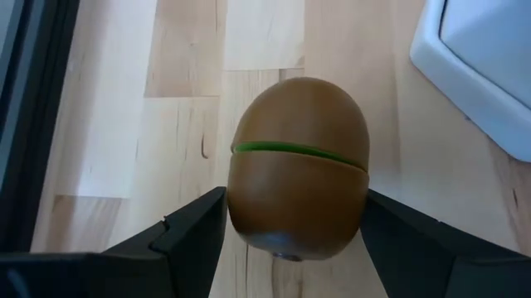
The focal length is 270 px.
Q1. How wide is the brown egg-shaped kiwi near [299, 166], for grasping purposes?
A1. 1.9 inches.

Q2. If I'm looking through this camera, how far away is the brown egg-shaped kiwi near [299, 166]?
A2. 3.2 inches.

